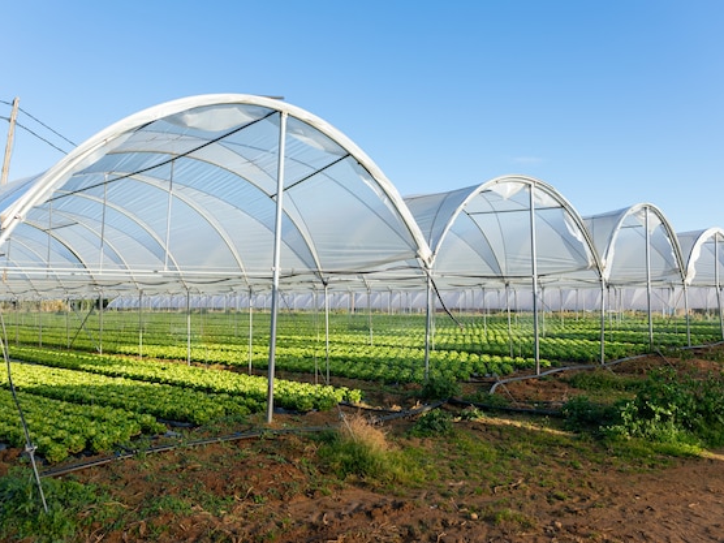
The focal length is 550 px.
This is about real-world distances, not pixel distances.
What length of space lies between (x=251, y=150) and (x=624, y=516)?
9429 mm

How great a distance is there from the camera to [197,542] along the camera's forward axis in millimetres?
5320

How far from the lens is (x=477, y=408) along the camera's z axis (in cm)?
1189

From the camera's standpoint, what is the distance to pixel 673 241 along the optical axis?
23.2 meters

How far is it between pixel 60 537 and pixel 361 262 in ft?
32.8

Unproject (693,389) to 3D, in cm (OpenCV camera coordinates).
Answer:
(622, 223, 1059)

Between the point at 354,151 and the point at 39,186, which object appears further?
the point at 354,151

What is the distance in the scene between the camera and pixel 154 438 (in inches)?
375

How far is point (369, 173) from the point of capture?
1187 cm

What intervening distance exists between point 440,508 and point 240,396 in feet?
23.7

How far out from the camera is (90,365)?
1769 cm

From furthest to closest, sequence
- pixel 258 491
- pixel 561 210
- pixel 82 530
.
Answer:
1. pixel 561 210
2. pixel 258 491
3. pixel 82 530

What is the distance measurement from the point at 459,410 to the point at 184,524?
7298 millimetres

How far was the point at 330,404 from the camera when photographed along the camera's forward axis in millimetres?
11953

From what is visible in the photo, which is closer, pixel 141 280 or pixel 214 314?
pixel 141 280

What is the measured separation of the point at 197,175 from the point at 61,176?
563 centimetres

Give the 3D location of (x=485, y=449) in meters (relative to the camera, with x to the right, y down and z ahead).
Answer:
(1.95, 2.83, 8.83)

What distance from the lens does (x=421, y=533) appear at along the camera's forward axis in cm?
565

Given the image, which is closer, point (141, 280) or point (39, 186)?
point (39, 186)

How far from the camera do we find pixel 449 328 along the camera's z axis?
133 feet

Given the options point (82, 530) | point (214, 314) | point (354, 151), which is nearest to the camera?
point (82, 530)

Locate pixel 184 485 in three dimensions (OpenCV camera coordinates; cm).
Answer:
(-219, 263, 675)

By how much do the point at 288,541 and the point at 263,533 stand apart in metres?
0.26
